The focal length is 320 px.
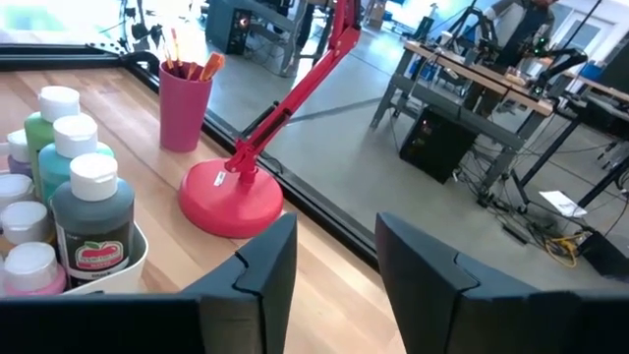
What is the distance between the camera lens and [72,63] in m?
0.616

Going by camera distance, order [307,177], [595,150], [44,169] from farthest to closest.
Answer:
[595,150] > [307,177] > [44,169]

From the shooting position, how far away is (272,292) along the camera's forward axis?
2.64 inches

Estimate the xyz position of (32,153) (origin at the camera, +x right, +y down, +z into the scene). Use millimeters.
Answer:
(-239, -17, 270)

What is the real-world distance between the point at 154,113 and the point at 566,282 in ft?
8.488

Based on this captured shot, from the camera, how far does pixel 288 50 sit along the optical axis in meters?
3.311

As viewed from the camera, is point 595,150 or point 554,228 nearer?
point 554,228

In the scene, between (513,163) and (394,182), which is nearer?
(394,182)

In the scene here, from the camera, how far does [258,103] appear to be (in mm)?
2759

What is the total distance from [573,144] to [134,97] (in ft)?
17.378

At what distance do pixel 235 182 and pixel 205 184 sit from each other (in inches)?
1.65

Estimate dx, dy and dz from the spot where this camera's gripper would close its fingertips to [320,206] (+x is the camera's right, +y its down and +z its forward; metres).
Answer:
(0.002, 0.033, 0.391)

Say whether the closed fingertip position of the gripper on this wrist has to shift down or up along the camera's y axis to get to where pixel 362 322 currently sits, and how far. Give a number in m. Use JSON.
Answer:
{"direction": "down", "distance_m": 0.158}

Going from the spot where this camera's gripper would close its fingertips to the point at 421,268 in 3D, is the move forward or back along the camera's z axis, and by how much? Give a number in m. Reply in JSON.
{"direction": "back", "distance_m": 0.033}

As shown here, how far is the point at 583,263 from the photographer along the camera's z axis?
7.650 feet

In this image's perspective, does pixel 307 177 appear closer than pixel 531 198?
Yes

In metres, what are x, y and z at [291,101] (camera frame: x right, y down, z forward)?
(-0.029, -0.099, 0.440)

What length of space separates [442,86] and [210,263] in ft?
10.389

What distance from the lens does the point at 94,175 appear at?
0.207 meters

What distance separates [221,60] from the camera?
1.513 ft

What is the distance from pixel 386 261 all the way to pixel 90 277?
243mm

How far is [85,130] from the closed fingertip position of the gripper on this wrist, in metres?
0.228

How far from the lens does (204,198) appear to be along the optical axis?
0.422 meters

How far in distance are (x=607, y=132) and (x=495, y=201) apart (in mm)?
863

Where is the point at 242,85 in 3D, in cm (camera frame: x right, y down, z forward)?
(-65.3, -81.9, 295.8)

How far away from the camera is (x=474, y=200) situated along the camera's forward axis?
8.452 feet

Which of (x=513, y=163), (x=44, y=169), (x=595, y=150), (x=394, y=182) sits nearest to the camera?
(x=44, y=169)
